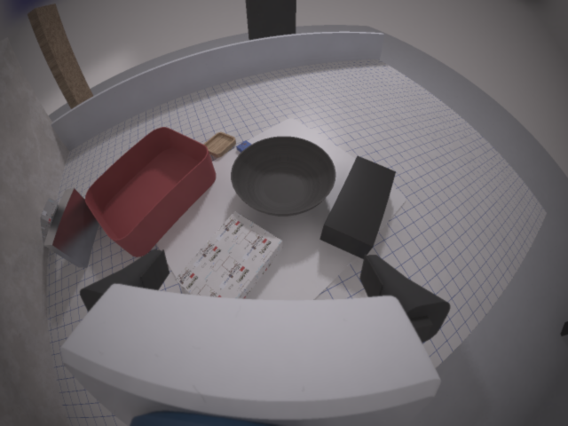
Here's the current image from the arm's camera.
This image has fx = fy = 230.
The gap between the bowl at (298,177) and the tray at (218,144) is 89 millimetres.
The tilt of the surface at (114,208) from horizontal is 0°.
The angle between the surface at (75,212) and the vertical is 0°.
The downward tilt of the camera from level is 58°.
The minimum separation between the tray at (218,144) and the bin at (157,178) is 31 millimetres.
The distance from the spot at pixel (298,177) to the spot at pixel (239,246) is 200 millimetres.
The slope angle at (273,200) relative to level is 4°.
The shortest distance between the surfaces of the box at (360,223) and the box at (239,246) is 67 millimetres.
